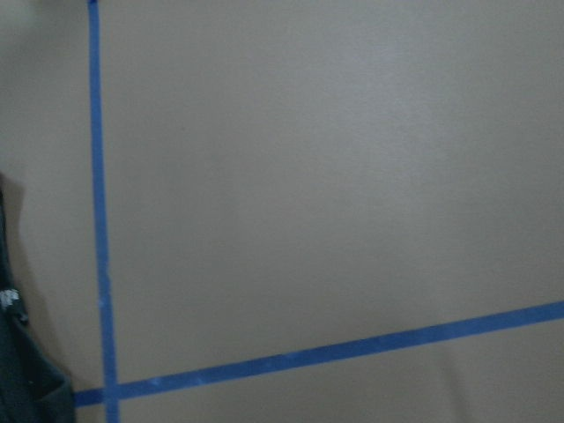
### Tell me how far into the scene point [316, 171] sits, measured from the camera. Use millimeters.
302 millimeters.

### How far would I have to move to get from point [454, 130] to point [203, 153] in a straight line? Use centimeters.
18.9 centimeters.

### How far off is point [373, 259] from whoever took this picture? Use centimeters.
27.6 centimeters.

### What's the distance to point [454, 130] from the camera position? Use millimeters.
296 millimeters.

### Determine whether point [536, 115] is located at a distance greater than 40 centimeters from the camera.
No.

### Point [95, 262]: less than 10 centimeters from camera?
No.

